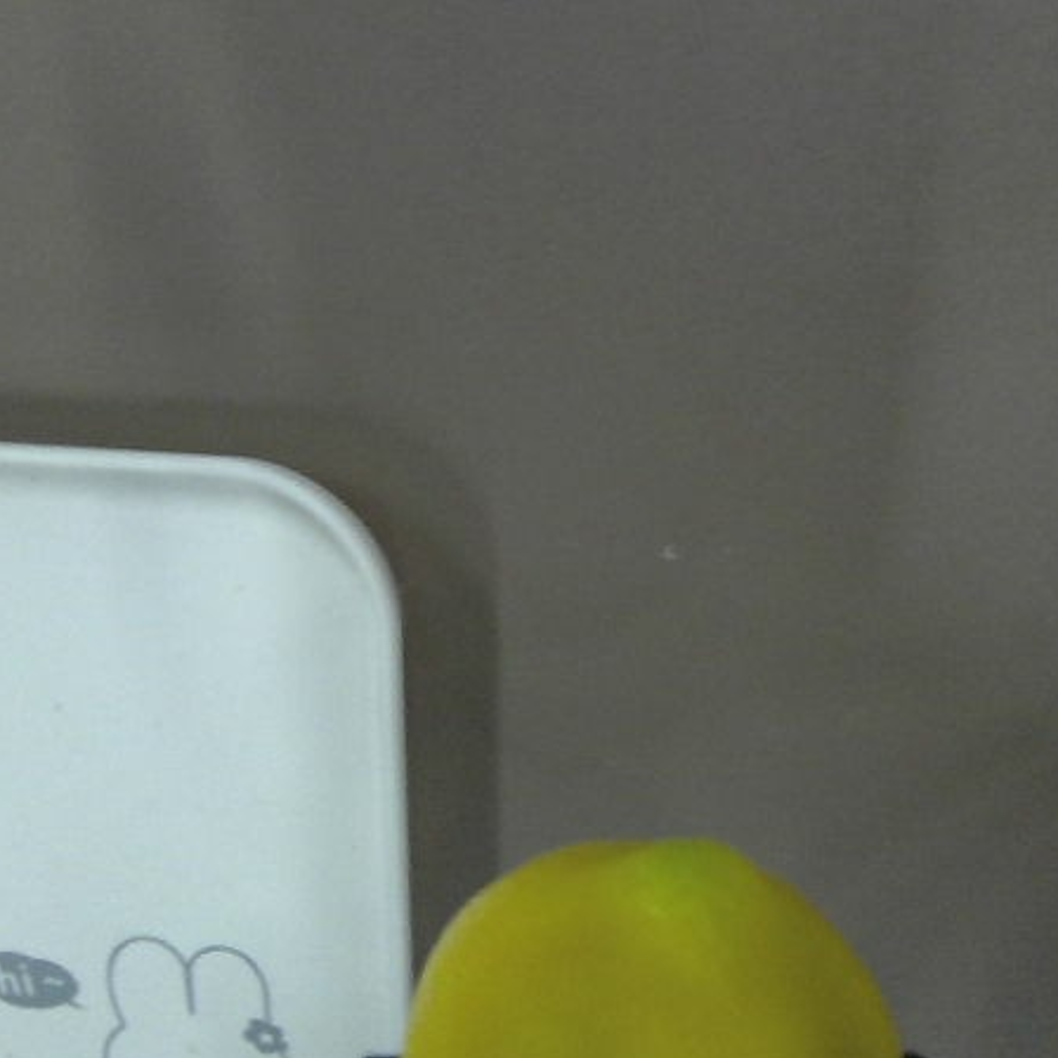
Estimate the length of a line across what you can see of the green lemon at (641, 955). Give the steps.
Actual size ≈ 5.6 cm
Endpoints: (430, 955), (856, 955)
Size in the image = 856 - 430 = 426 px
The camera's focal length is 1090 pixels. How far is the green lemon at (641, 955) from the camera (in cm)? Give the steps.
Depth = focal length · actual size / size in the image = 1090 · 5.6 / 426 = 14.3 cm
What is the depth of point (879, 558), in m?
0.204
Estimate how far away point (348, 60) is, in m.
0.197
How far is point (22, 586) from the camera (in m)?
0.239
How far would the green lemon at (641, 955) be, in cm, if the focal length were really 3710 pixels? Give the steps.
Depth = focal length · actual size / size in the image = 3710 · 5.6 / 426 = 48.8 cm
